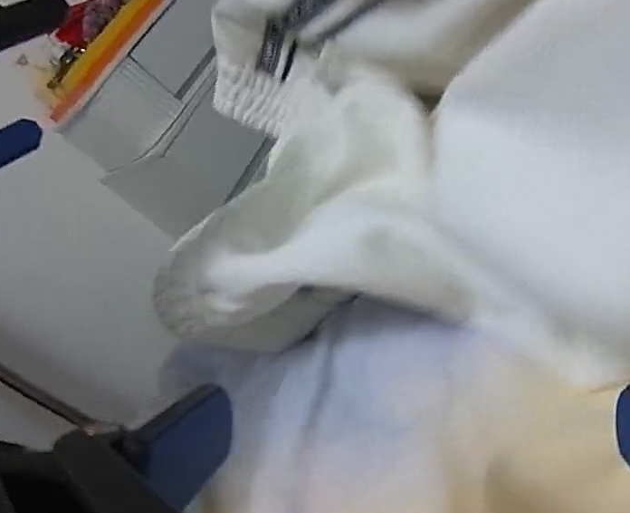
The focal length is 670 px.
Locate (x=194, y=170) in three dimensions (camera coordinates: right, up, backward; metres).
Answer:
(-0.248, 0.171, -1.358)

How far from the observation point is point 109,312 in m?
1.702

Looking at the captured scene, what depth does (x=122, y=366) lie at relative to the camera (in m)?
1.722

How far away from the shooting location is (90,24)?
1420mm

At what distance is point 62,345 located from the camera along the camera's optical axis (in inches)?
64.99

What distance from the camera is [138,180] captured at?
1294mm

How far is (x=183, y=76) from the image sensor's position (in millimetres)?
1365

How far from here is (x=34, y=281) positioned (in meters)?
1.610

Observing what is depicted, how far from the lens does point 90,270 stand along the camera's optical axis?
5.494 feet

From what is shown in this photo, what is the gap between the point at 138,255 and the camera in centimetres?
172.9
